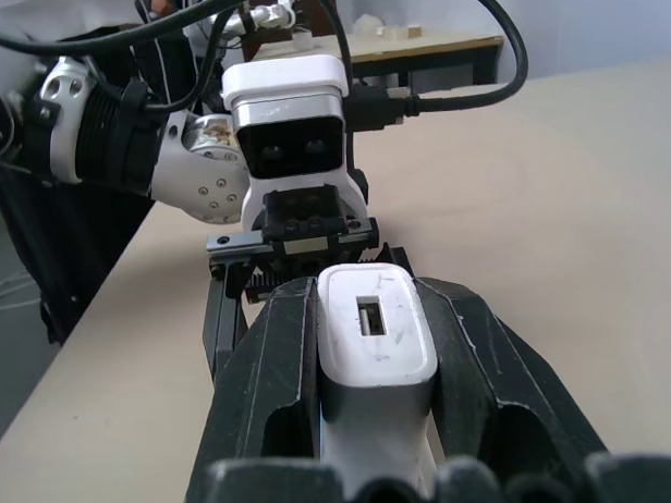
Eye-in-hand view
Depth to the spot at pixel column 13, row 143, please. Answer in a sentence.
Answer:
In this image, the depth of the spot at pixel column 13, row 143 is roughly 220 millimetres.
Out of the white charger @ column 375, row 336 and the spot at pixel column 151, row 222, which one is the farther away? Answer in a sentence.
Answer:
Comparing how far the white charger @ column 375, row 336 and the spot at pixel column 151, row 222 are from the camera, the farther is the spot at pixel column 151, row 222.
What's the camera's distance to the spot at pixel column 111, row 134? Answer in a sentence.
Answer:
From the lens, the spot at pixel column 111, row 134 is about 234 millimetres away.
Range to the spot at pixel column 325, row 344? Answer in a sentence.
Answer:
From where the picture was taken, the spot at pixel column 325, row 344 is about 82 millimetres away.
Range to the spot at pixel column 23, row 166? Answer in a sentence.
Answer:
Seen from the camera, the spot at pixel column 23, row 166 lies at a depth of 230 millimetres.
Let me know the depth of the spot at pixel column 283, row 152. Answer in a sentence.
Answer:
From the lens, the spot at pixel column 283, row 152 is about 176 millimetres away.
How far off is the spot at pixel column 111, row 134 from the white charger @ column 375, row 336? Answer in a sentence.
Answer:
A straight line from the white charger @ column 375, row 336 to the spot at pixel column 111, row 134 would be 215 millimetres long.
